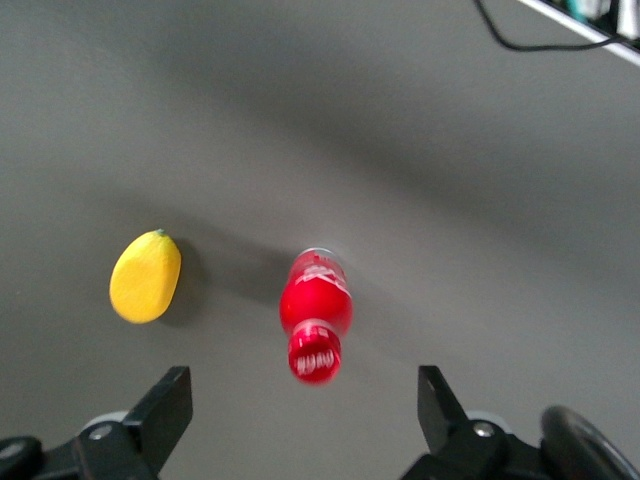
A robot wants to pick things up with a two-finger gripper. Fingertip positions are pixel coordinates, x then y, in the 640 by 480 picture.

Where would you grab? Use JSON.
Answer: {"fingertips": [[272, 329], [355, 325]]}

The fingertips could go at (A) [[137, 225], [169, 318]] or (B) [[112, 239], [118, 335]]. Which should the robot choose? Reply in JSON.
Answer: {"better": "A", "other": "slips"}

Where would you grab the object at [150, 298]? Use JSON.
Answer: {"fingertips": [[104, 270], [201, 286]]}

